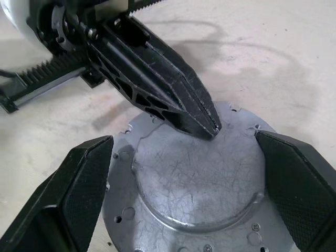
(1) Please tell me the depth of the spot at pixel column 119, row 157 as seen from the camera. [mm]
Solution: 103 mm
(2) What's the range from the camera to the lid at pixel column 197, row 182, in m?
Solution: 0.091 m
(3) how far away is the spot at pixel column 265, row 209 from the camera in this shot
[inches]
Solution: 3.3 in
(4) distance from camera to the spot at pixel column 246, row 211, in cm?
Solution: 8.3 cm
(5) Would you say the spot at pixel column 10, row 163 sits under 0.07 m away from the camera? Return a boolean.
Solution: False
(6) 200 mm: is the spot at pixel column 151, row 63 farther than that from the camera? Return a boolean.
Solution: False
